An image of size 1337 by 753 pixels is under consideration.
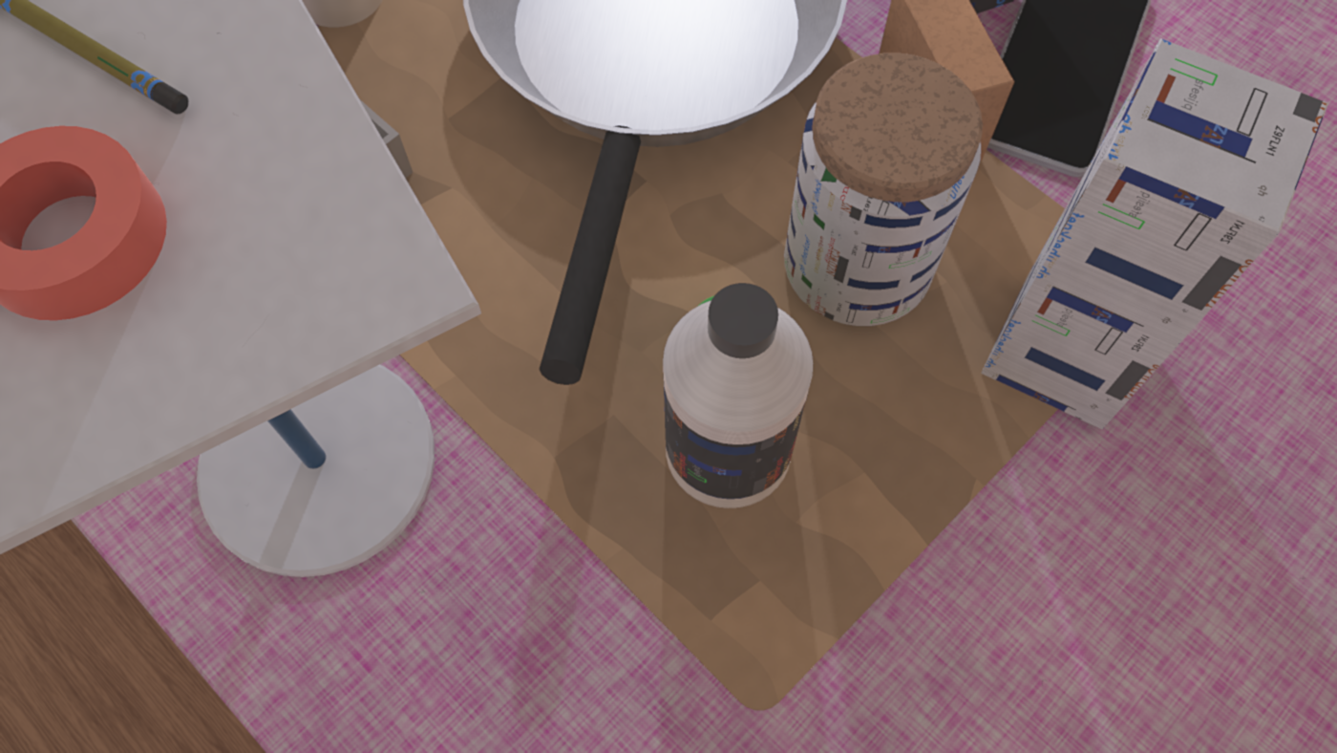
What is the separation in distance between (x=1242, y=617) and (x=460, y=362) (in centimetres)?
44.0

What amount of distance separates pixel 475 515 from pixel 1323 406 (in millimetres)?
474

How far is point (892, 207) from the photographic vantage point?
0.544 meters

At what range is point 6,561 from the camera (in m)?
1.483

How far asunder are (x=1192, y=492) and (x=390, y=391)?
0.443 metres

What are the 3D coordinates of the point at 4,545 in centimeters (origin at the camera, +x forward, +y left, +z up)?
(32.3, 18.9, -4.8)

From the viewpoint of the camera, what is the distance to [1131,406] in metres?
0.636

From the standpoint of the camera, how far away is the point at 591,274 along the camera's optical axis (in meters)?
0.599

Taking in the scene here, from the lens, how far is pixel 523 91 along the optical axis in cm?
67.3

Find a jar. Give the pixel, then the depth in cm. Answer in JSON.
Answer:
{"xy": [880, 186], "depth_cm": 53.2}

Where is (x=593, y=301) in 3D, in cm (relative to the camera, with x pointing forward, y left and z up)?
(59.3, 3.9, 3.9)

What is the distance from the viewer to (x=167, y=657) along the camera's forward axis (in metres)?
1.429

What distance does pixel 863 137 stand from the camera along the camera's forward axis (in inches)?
21.29

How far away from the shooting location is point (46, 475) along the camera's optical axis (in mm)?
328

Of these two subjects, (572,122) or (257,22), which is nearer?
(257,22)

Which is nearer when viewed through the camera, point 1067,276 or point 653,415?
point 1067,276

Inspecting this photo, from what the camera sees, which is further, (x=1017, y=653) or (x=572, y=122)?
(x=572, y=122)

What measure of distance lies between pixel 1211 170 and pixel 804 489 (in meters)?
0.259
